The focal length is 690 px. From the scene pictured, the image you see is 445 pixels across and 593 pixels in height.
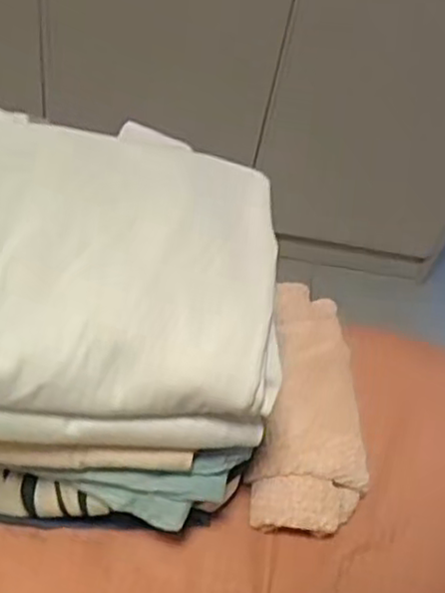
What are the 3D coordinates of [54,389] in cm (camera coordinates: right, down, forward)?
(-10.4, 5.8, 42.5)

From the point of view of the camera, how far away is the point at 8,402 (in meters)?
0.428

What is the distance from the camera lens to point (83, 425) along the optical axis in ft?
1.496

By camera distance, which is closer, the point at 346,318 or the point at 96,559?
the point at 96,559

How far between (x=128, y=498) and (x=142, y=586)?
0.286 ft

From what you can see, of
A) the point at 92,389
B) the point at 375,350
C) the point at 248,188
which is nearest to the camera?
the point at 92,389

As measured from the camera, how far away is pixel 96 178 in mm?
493

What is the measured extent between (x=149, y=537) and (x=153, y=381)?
200 mm

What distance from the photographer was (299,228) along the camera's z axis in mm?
1552

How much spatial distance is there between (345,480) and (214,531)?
0.401 feet

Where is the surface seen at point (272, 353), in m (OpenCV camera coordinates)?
(0.034, 0.039, 0.472)

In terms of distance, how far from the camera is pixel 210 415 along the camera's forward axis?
0.471 metres

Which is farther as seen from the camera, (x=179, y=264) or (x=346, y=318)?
(x=346, y=318)

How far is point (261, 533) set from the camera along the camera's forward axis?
59.9 cm

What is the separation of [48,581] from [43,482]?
3.10 inches

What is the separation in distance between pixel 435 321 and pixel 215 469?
132.8cm

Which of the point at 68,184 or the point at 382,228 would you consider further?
the point at 382,228

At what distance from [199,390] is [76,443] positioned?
0.094 metres

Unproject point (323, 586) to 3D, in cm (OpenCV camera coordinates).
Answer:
(8.5, 24.5, 57.7)

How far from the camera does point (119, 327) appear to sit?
454 mm

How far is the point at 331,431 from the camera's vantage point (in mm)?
611

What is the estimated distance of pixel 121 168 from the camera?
1.657ft

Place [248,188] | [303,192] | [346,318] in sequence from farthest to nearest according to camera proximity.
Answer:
1. [346,318]
2. [303,192]
3. [248,188]
